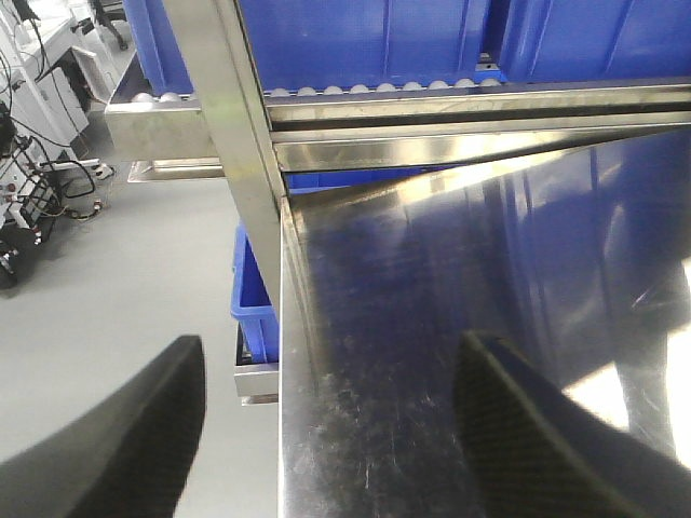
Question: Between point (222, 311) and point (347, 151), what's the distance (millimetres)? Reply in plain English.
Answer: The distance separating point (222, 311) and point (347, 151) is roughly 1078 mm.

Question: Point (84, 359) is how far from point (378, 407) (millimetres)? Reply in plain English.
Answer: The estimated distance from point (84, 359) to point (378, 407) is 1420 mm.

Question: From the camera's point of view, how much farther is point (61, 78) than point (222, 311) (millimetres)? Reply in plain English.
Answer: The front-to-back separation from point (222, 311) back to point (61, 78) is 766 mm.

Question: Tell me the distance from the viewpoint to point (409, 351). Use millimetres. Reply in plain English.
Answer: The distance from the camera to point (409, 351) is 401 mm.

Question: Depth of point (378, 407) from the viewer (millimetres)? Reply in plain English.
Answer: The depth of point (378, 407) is 363 mm.

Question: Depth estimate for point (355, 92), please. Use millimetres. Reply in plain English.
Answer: Measured from the camera, point (355, 92) is 715 mm away.

